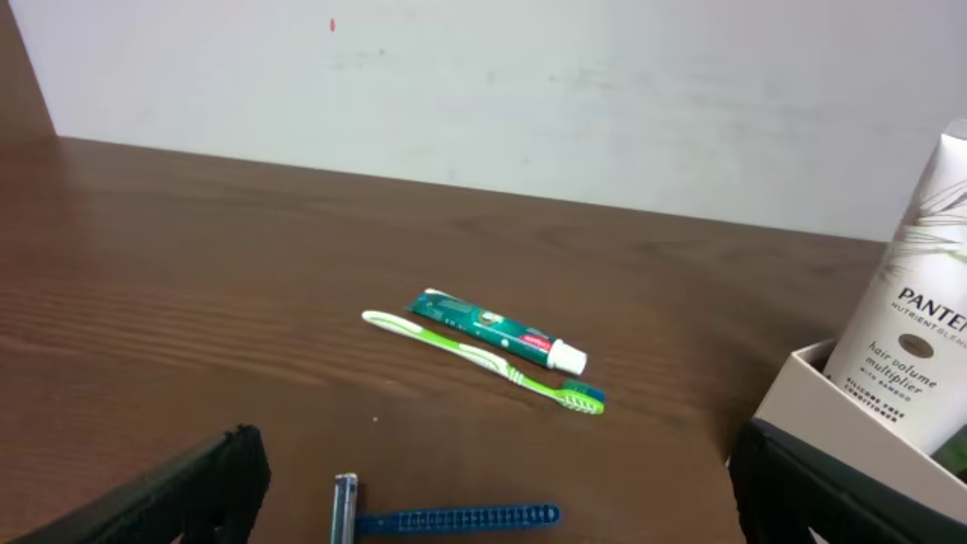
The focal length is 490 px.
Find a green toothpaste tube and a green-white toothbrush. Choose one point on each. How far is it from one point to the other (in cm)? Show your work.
Green toothpaste tube: pixel (505, 333), depth ≈ 35.7 cm
Green-white toothbrush: pixel (579, 398), depth ≈ 32.4 cm
Gap in the image plane ≈ 6.1 cm
Depth gap = 35.7 − 32.4 = 3.3 cm
Distance = √(gap in the image plane² + depth gap²) = √(6.1² + 3.3²) = 6.9 cm
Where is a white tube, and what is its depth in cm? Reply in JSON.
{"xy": [898, 361], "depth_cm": 23.5}
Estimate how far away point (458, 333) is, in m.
0.373
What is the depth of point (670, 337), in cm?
40.4
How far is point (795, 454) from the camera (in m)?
0.077
